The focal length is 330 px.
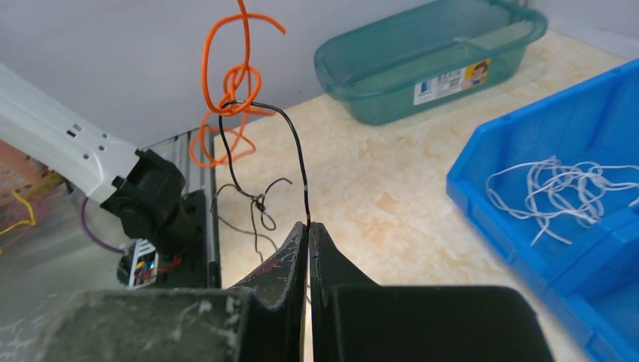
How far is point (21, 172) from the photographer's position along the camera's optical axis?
62.9 centimetres

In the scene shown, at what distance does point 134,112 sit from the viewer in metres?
0.654

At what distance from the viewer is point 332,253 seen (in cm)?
10.3

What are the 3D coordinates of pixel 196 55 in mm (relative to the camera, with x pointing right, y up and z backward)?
(-234, 242, -614)

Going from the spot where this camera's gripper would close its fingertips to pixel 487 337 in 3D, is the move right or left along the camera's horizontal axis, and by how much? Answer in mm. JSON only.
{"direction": "right", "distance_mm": 20}

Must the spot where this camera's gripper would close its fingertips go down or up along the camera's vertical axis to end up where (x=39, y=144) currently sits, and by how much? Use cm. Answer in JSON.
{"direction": "up", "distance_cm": 6.0}

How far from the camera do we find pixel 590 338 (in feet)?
0.821

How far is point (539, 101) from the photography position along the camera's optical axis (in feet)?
1.133

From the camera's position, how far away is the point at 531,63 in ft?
1.892

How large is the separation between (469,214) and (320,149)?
27.0cm

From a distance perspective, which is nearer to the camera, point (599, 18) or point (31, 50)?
point (31, 50)

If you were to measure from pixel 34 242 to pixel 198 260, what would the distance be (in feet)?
1.175

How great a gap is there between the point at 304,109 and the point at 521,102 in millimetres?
381

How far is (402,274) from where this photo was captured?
0.371m

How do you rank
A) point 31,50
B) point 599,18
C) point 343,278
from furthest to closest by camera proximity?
point 599,18
point 31,50
point 343,278

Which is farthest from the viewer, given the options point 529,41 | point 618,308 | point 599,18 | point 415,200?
point 599,18

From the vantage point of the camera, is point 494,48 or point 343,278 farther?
point 494,48

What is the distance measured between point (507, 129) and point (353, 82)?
0.388 meters

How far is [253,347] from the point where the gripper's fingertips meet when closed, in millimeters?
112

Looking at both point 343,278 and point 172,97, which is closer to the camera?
point 343,278

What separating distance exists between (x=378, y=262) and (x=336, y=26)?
48.2 centimetres

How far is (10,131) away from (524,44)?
0.649 m

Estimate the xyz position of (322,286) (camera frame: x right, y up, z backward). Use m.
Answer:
(0.001, -0.024, -0.075)

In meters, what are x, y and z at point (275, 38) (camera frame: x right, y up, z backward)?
(-0.086, 0.282, -0.630)

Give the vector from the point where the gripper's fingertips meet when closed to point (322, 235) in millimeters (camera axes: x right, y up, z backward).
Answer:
(5, 1, 27)

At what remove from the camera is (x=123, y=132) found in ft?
2.208

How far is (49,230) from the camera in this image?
1.900 ft
